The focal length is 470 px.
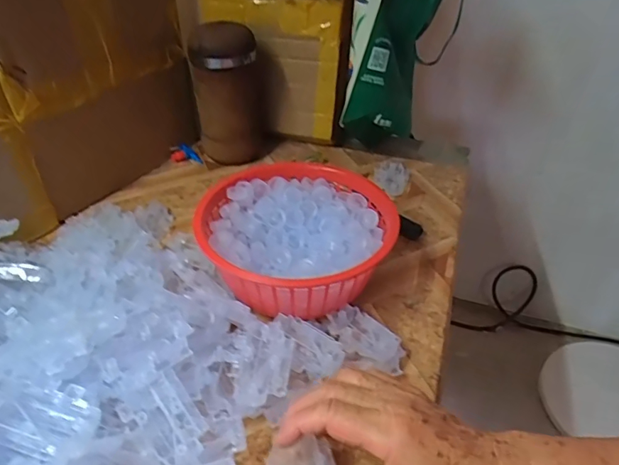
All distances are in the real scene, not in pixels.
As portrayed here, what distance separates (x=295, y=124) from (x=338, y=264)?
0.37 m

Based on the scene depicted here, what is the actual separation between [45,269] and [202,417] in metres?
0.23

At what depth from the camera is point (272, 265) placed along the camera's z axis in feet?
1.45

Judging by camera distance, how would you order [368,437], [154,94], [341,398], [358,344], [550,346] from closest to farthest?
[368,437], [341,398], [358,344], [154,94], [550,346]

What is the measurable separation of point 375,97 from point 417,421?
498 mm

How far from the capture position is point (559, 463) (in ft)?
0.95

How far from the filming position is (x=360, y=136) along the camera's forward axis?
715mm

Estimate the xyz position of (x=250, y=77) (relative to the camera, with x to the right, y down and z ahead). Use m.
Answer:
(-0.085, -0.221, 0.676)

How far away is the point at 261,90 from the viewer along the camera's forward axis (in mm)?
697

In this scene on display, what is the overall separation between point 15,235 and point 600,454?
55.3cm

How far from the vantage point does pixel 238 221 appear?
477mm

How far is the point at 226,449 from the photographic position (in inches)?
12.83

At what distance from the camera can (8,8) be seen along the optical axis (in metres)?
0.44

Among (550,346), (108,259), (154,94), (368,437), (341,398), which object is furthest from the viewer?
(550,346)

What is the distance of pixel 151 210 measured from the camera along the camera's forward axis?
1.889ft

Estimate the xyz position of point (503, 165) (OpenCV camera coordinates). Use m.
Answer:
(0.550, -0.190, 1.359)

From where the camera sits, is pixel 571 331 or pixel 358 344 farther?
pixel 571 331

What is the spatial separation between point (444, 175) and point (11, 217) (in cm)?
54.8

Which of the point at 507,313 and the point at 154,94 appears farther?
the point at 507,313

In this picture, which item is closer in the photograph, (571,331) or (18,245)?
(18,245)

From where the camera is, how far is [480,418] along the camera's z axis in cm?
122.2

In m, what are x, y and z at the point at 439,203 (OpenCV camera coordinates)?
(0.170, -0.037, 0.623)

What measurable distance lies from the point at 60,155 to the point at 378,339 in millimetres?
438
